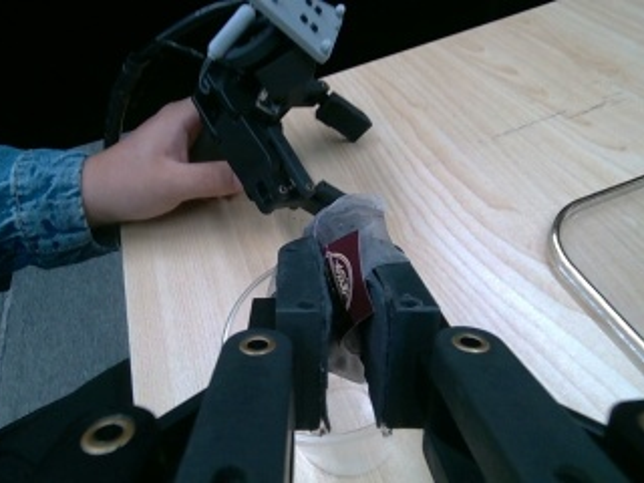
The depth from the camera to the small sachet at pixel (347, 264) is 98 mm.
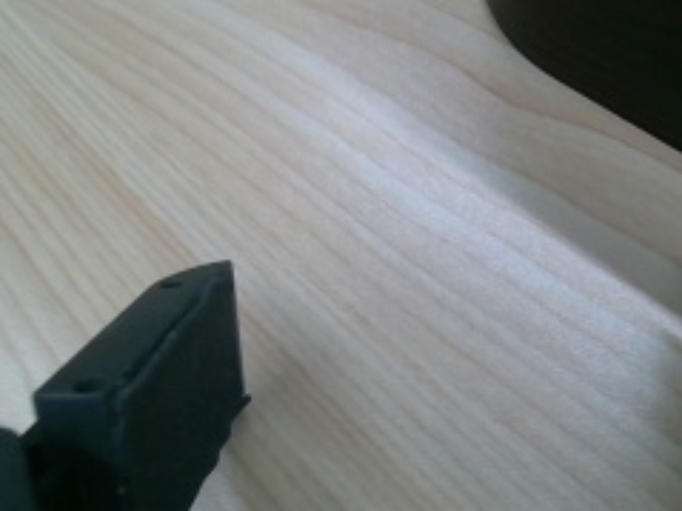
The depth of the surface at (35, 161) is 139 mm.
